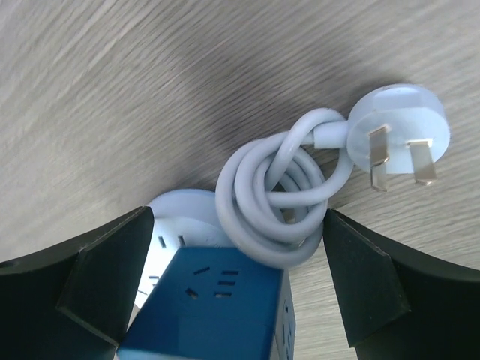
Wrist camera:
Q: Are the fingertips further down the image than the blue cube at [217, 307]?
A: no
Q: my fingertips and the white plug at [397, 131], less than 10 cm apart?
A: yes
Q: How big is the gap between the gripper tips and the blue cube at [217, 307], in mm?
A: 49 mm
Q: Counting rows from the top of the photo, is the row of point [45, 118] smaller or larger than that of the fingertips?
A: smaller
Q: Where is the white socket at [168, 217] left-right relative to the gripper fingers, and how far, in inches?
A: left: 1.4 in
